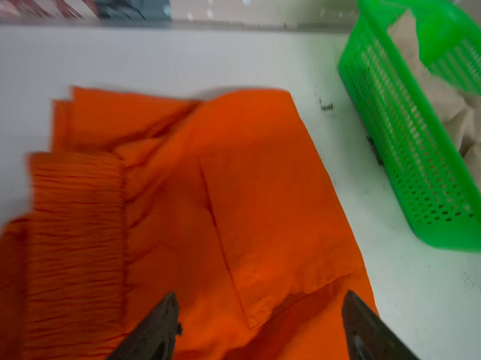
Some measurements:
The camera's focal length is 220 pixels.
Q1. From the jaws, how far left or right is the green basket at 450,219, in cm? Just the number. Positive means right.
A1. 20.8

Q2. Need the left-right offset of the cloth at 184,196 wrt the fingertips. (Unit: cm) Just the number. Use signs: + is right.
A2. -6.2

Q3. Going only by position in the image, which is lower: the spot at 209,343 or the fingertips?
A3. the spot at 209,343

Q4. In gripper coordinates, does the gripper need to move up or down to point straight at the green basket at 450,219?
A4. down

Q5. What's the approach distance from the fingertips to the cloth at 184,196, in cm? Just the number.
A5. 9.9

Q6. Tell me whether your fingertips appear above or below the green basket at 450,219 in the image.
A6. below

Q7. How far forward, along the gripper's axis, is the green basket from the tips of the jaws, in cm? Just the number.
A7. 12.4

